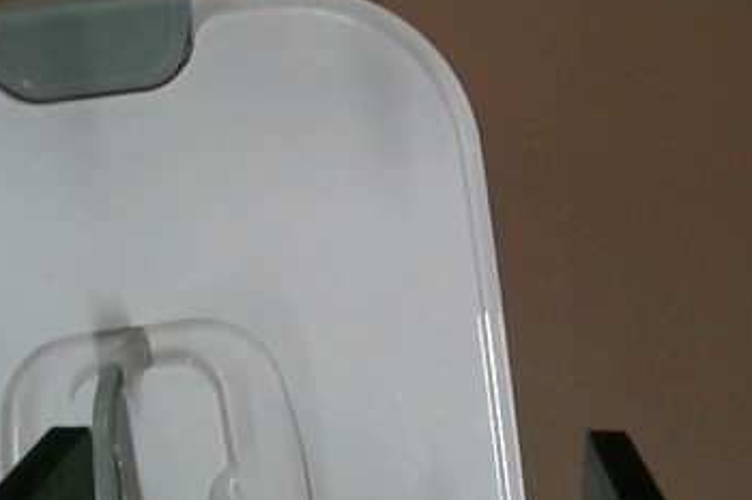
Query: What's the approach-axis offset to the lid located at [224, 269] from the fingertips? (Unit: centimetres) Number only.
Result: 10.3
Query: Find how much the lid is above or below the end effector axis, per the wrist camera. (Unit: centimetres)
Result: up: 1.9
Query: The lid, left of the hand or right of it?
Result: left
